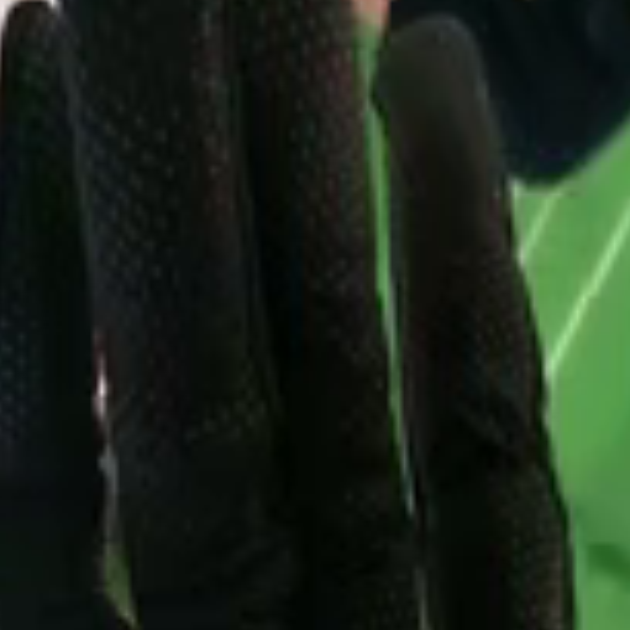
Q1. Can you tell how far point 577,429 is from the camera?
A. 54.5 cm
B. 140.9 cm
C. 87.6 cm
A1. B. 140.9 cm

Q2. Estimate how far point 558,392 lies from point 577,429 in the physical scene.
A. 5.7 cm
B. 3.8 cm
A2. A. 5.7 cm

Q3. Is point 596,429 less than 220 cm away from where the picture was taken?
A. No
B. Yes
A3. B. Yes

